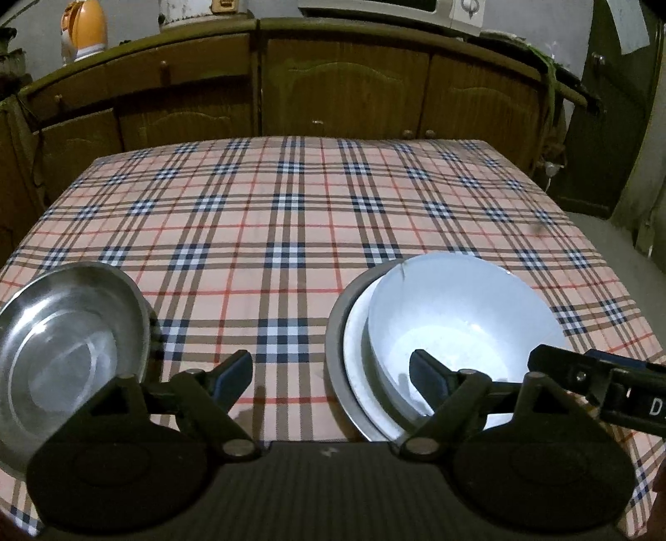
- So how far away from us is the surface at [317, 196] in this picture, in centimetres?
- 37.0 cm
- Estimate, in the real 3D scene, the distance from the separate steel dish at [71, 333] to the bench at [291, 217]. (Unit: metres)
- 0.258 m
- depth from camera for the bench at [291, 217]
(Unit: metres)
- 0.336 m
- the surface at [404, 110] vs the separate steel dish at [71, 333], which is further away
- the surface at [404, 110]
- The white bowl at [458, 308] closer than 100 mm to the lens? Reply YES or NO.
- NO
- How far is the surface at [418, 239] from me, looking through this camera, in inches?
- 12.9 in
